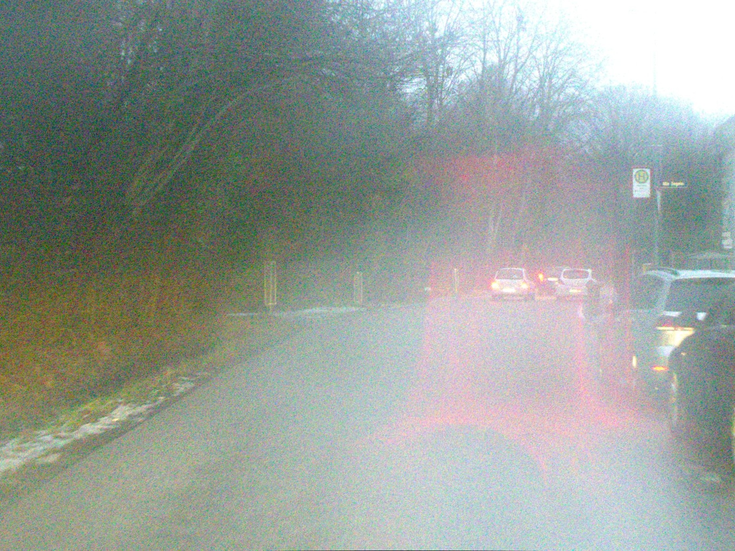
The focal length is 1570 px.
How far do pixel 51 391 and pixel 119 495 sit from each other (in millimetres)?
9338

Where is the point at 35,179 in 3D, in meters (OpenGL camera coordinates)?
(-4.25, 1.22, -20.20)

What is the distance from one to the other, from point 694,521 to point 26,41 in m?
11.2

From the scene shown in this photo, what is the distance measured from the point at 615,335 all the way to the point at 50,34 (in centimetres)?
798

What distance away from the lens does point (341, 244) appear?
2161 inches

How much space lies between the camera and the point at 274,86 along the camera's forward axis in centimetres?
2699

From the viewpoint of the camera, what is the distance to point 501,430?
13.5 meters

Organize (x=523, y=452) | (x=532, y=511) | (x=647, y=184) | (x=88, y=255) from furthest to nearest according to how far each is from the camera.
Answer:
(x=647, y=184) → (x=88, y=255) → (x=523, y=452) → (x=532, y=511)

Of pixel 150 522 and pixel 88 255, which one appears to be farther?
pixel 88 255

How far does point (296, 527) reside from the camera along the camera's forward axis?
28.4ft

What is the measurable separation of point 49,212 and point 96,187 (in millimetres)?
2903

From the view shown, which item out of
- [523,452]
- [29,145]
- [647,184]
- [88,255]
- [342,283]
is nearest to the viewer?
[523,452]

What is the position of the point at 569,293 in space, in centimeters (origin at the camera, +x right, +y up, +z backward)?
(883, -78, -6857)

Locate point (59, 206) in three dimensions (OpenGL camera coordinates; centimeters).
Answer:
(-407, 90, -2086)

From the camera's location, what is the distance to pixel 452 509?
948 cm

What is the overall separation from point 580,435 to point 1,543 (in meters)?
6.01

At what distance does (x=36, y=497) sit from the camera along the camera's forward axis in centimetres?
982

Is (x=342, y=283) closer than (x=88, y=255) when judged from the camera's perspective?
No

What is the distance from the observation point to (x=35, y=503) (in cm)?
959

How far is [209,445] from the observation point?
12.2m

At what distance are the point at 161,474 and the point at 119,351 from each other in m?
15.1

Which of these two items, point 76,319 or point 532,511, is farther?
point 76,319

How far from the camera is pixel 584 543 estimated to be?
8.37 m
